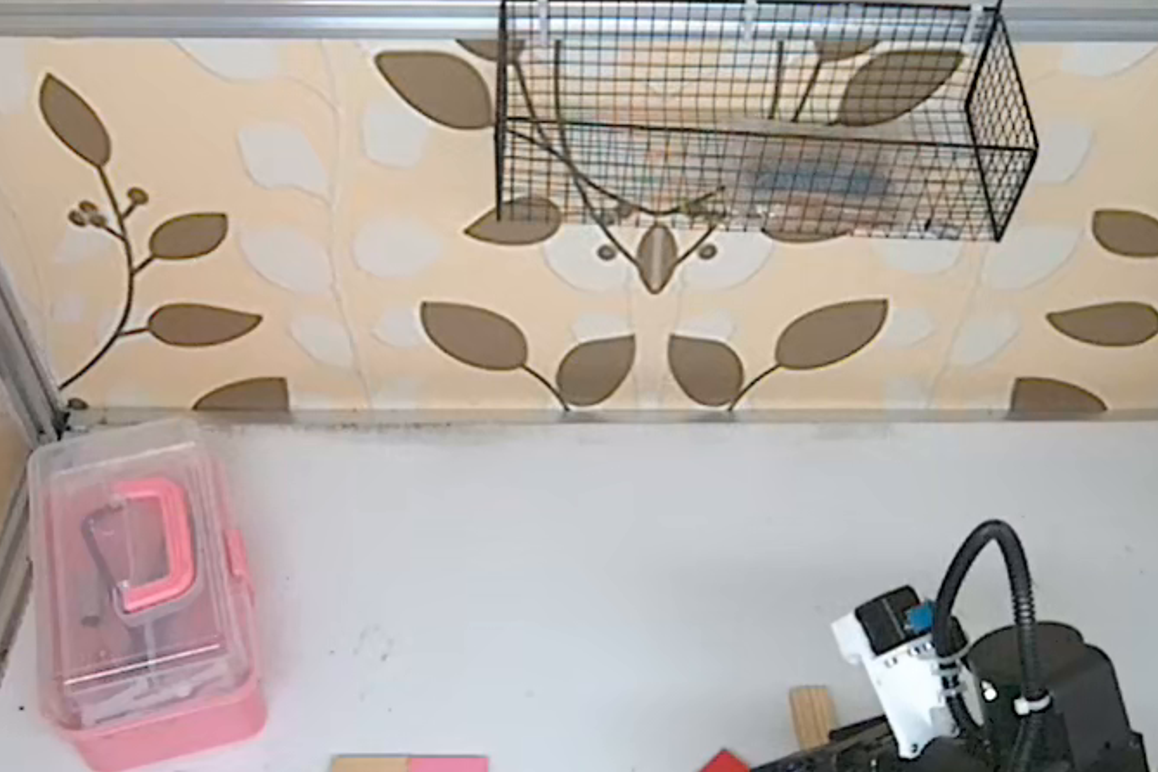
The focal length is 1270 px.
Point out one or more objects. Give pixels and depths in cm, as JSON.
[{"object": "pink plastic storage box", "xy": [144, 579], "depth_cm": 96.0}]
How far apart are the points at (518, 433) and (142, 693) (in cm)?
44.8
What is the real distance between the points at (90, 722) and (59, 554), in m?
0.152
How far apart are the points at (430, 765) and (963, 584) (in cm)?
46.5
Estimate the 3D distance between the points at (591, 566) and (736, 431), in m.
0.403
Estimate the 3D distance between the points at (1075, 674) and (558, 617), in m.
0.390
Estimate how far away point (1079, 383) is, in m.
1.242
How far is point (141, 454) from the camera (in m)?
1.077
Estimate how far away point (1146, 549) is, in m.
1.135
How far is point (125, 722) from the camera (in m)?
0.953
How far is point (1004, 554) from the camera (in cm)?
61.3
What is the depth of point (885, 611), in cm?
72.3
